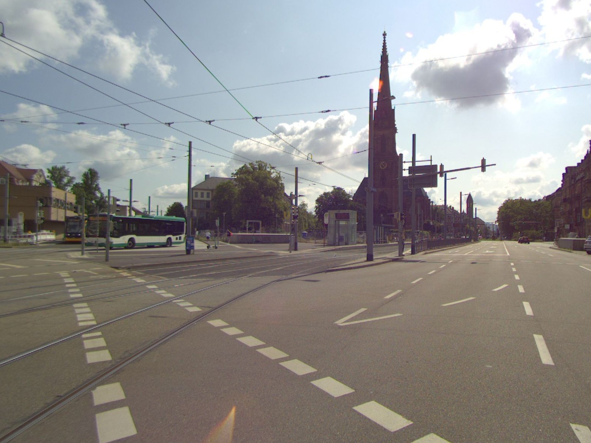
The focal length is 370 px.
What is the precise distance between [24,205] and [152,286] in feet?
185

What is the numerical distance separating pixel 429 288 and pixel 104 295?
27.6 ft

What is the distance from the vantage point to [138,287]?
10852 millimetres

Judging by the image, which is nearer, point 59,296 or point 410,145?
point 59,296

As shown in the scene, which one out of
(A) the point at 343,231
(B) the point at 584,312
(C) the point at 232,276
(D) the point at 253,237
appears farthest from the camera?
(D) the point at 253,237

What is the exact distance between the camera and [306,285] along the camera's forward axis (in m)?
10.9

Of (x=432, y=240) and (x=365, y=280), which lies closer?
(x=365, y=280)

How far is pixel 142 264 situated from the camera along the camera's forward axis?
1721 cm

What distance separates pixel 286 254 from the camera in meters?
25.7

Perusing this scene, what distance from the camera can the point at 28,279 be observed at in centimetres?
1274

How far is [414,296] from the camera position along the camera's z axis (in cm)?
902

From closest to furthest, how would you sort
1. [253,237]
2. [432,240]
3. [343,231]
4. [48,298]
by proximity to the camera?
[48,298], [432,240], [343,231], [253,237]

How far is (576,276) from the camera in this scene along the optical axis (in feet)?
40.1

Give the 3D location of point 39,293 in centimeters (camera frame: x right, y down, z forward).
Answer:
(-639, 174, 977)

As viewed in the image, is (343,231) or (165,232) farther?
(343,231)

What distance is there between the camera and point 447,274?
1317cm

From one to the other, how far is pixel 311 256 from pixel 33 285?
48.5ft

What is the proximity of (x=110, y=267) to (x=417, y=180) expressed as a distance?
19.5m

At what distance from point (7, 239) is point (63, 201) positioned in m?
20.7

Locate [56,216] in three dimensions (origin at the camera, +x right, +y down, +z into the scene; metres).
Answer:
(-36.42, -0.83, 59.56)

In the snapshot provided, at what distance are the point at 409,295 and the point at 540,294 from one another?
3.25 meters

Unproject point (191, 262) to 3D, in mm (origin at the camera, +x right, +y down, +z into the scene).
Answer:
(-5138, 1961, 18900)

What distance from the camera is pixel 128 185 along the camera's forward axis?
143 feet
